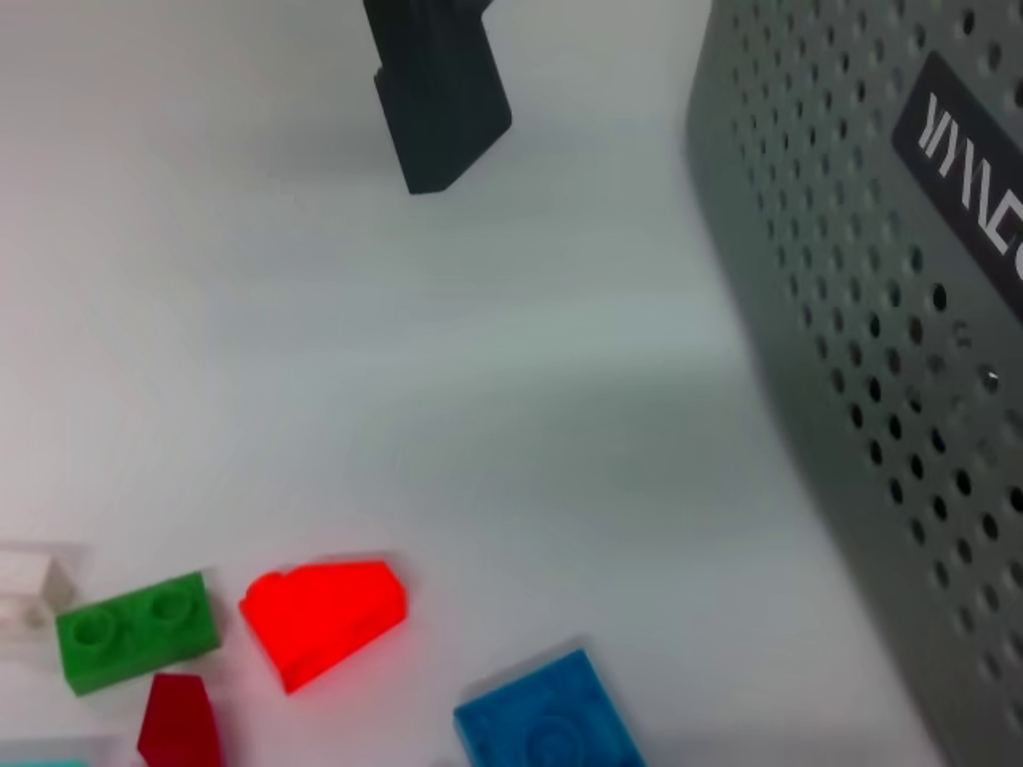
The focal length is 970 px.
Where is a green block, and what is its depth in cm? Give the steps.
Location: (122, 638)
Edge pixels: (123, 595), (148, 671)
Span in pixels = √((148 − 123)² + (671 − 595)²) = 80 px
Physical span ≈ 1.7 cm
Depth = focal length × physical span / span in pixels = 970 × 1.7 / 80 = 20.6 cm
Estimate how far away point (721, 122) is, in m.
0.286
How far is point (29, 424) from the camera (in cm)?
24.4
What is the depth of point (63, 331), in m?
0.262
